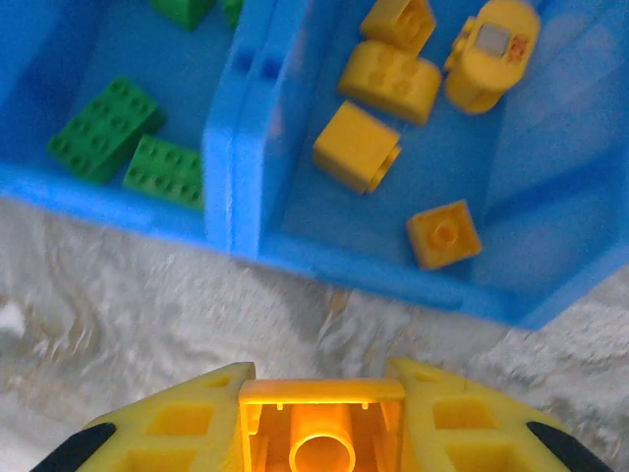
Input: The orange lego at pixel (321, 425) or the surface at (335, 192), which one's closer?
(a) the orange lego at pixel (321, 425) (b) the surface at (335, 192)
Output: (a) the orange lego at pixel (321, 425)
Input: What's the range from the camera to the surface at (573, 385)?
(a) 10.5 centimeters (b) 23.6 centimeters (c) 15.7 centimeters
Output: (b) 23.6 centimeters
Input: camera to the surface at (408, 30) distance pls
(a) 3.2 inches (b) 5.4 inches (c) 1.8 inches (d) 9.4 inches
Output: (d) 9.4 inches
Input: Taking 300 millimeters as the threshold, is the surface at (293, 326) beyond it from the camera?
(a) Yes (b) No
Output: (b) No
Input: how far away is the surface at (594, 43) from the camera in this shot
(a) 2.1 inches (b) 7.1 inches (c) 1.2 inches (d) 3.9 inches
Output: (b) 7.1 inches
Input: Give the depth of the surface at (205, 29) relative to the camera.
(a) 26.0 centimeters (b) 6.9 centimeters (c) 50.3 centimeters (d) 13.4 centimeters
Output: (a) 26.0 centimeters
